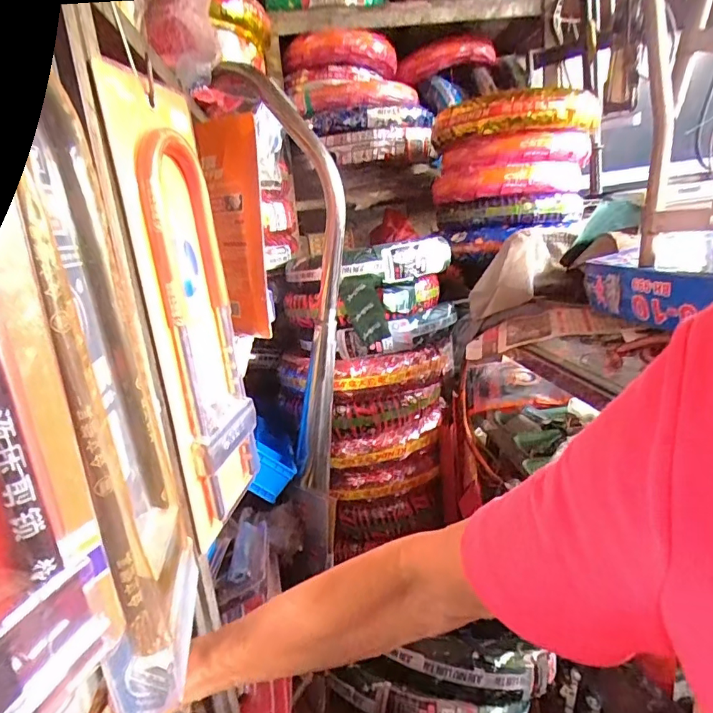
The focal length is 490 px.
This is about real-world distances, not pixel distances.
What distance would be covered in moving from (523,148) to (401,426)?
646 millimetres

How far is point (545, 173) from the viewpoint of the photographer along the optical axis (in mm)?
1111

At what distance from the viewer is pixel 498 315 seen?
1.01 m

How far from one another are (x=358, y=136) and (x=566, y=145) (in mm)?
464

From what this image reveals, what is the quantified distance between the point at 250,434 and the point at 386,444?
23.60 inches

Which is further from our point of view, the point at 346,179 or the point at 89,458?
the point at 346,179

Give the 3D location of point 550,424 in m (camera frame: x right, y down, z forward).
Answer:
(0.448, 0.157, 1.141)

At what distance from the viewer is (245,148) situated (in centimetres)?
61.0

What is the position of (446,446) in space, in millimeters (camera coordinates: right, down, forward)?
(215, 215, 1182)

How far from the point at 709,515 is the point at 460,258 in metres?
1.10

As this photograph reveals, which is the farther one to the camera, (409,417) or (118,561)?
(409,417)

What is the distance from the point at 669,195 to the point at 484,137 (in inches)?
29.15

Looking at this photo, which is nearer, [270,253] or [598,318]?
[598,318]

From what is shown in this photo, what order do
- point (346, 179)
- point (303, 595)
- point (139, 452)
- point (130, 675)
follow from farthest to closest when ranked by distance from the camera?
point (346, 179) → point (303, 595) → point (139, 452) → point (130, 675)

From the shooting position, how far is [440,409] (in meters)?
1.24

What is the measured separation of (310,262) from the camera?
100.7cm

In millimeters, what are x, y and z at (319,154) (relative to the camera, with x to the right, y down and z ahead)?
(-57, -312, 764)

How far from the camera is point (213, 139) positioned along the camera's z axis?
650 mm

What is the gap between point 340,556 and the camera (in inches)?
46.63

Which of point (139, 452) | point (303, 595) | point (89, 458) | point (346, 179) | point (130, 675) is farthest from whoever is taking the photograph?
point (346, 179)

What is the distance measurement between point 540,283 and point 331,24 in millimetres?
705

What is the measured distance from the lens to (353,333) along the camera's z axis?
1050 millimetres

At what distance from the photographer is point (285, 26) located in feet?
3.91
